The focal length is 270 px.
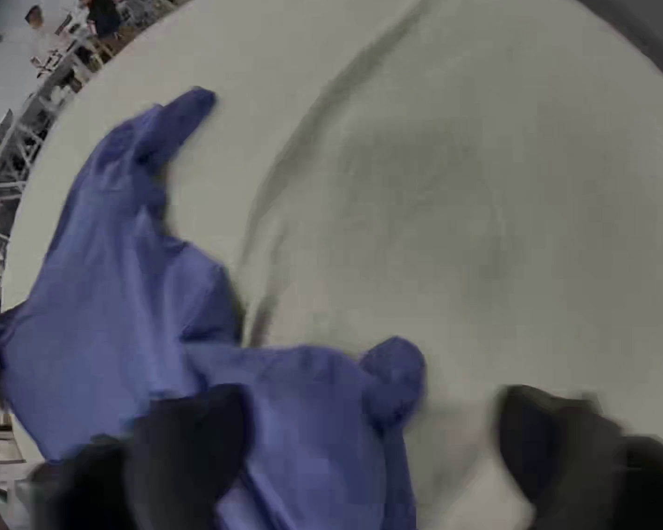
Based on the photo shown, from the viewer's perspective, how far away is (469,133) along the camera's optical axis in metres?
0.153

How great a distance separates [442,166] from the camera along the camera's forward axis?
156 millimetres

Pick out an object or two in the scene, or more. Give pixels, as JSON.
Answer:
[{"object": "shirt", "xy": [117, 285]}]

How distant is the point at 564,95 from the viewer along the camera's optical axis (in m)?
0.133

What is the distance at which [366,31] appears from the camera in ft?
0.600

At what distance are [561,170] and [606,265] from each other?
0.075 m

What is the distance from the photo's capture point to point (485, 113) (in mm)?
151

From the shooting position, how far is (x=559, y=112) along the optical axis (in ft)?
0.439

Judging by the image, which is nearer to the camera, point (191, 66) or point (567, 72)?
point (567, 72)

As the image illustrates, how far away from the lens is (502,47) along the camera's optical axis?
0.498 feet

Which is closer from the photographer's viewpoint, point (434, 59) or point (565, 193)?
point (565, 193)

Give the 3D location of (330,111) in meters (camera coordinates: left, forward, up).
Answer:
(0.004, 0.177, 0.114)

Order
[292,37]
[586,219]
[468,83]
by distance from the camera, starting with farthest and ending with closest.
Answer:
1. [292,37]
2. [468,83]
3. [586,219]

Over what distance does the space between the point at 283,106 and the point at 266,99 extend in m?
0.023

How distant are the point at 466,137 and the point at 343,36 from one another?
156mm

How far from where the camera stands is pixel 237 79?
0.207 meters

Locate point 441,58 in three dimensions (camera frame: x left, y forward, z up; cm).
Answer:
(-8.4, 16.3, 17.5)

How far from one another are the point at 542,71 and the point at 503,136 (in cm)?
10.4
